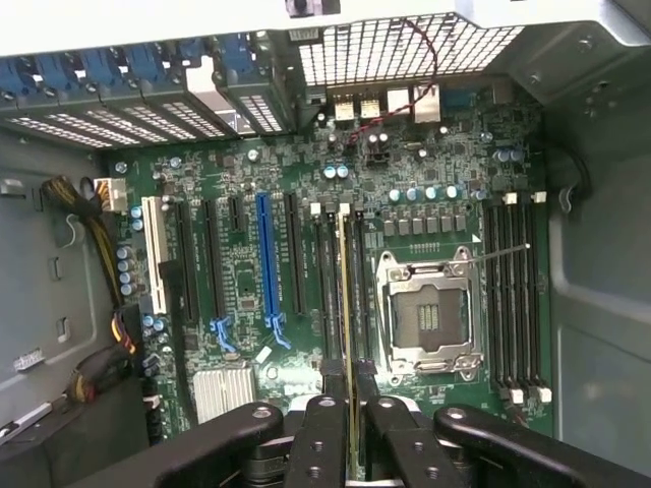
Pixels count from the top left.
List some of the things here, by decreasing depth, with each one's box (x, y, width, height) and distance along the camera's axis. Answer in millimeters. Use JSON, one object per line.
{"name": "black RAM slot", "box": [313, 216, 28, 143], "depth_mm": 299}
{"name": "green motherboard", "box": [106, 92, 447, 345], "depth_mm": 298}
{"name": "silver heatsink", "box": [193, 368, 62, 55], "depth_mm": 297}
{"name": "black RAM slot", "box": [353, 210, 19, 149], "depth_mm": 296}
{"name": "silver CPU socket", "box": [376, 246, 107, 135], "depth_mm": 295}
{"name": "black RAM slot", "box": [483, 205, 23, 186], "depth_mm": 293}
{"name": "black RAM slot", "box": [203, 200, 24, 118], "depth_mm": 290}
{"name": "black RAM slot", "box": [496, 206, 21, 182], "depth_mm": 289}
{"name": "black RAM slot", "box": [284, 192, 23, 123], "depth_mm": 288}
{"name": "black RAM slot", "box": [175, 201, 24, 122], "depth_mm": 287}
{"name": "blue expansion slot", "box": [255, 193, 36, 157], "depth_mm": 286}
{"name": "black RAM slot", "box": [524, 203, 20, 182], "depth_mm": 286}
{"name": "black RAM slot", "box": [228, 195, 18, 37], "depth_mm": 286}
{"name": "black RAM slot", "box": [509, 205, 22, 185], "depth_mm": 285}
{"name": "white expansion slot", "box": [141, 197, 27, 117], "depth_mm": 285}
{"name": "black power cable", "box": [159, 260, 39, 167], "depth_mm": 281}

